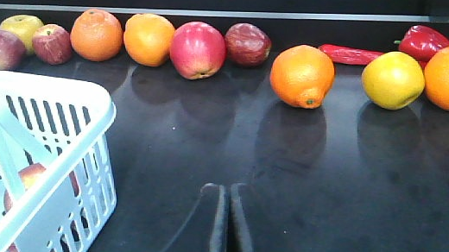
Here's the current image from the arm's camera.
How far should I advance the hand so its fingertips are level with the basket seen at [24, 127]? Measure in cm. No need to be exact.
35 cm

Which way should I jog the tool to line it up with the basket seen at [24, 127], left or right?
left

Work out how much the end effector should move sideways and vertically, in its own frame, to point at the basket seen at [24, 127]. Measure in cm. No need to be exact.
23 cm to the left and 12 cm down

